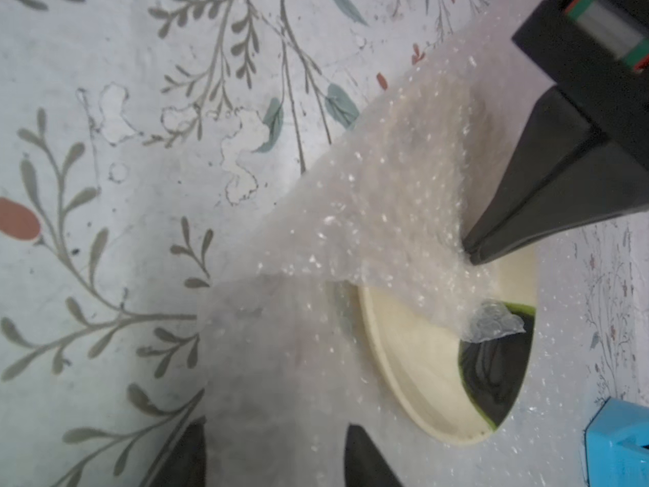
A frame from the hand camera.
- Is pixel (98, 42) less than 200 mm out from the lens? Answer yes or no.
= yes
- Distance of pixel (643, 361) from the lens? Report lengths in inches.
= 19.3
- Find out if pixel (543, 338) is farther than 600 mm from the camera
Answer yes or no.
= no
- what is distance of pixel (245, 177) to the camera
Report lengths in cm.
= 11.1
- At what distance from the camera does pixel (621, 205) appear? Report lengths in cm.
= 13.2
